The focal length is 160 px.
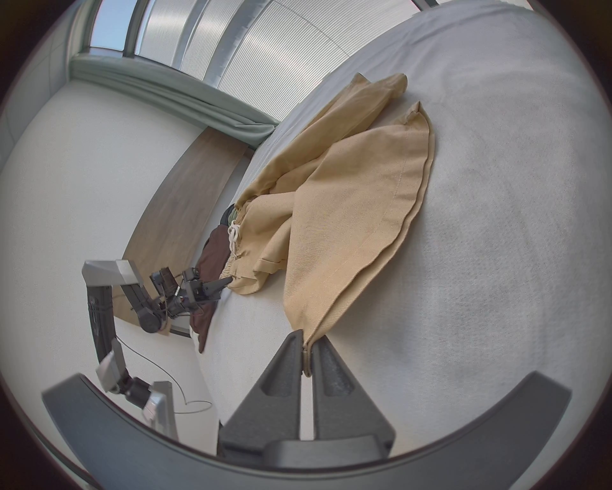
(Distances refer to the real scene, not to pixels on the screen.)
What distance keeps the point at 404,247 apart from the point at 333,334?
79 millimetres

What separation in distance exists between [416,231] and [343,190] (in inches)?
2.88

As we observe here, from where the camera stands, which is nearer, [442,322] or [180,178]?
[442,322]

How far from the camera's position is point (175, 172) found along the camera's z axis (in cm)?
87.8

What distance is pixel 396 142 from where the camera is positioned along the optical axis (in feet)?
0.376

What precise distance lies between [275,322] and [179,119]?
65.04 inches

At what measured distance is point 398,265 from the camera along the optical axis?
97 millimetres

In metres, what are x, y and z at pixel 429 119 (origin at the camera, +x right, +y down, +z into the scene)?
(0.109, -0.110, 0.101)

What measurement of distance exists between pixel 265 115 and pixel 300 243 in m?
1.320

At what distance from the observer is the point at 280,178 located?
0.257m

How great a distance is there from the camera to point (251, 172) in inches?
32.20

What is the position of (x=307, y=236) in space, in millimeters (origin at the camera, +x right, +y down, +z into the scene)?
(2, -7, 137)

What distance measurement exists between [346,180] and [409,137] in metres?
0.068

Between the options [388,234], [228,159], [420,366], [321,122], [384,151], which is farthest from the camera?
[228,159]

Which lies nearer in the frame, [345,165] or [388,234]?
[388,234]

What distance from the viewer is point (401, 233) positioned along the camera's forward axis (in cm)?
9.6

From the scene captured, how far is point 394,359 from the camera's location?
0.247 ft

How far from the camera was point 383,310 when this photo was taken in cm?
9.3

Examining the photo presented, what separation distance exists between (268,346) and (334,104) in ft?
1.345

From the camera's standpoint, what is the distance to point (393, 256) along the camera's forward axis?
0.101 metres

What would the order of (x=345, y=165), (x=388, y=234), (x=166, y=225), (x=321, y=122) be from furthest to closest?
1. (x=166, y=225)
2. (x=321, y=122)
3. (x=345, y=165)
4. (x=388, y=234)

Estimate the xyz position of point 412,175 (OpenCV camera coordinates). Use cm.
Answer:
(7.9, -5.1, 10.3)

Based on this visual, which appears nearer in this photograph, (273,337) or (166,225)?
(273,337)
